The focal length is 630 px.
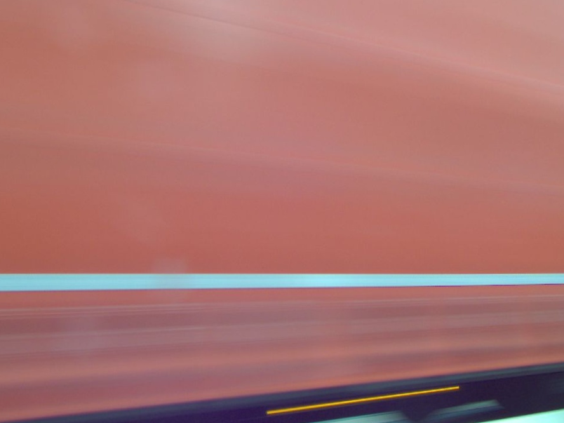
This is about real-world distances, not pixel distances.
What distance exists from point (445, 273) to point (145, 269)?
1435 mm

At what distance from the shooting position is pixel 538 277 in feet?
10.4

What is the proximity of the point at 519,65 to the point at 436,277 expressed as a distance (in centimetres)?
121

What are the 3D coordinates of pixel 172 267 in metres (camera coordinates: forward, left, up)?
(2.15, 0.38, -0.19)

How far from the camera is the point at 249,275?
227cm

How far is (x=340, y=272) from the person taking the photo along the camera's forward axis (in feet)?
8.24

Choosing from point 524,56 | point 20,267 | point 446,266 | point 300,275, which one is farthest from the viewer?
point 524,56

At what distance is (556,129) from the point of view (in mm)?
3381

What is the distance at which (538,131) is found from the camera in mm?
3294

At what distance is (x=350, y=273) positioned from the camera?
8.35ft

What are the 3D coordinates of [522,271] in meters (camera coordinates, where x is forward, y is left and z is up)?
(3.15, -1.20, -0.30)

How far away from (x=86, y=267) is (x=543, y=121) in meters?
2.45

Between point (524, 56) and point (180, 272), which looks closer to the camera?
point (180, 272)

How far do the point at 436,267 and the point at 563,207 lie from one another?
1.00 meters

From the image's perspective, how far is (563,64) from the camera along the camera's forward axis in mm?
3450

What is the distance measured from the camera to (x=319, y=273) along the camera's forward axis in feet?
8.00

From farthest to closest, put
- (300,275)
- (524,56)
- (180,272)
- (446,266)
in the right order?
(524,56) → (446,266) → (300,275) → (180,272)

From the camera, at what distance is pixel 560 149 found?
3389 mm

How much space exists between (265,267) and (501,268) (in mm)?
1362

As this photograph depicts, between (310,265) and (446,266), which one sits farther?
(446,266)

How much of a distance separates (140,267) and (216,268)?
0.27 meters

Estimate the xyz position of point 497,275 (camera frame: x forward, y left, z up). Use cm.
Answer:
(304, -104, -30)
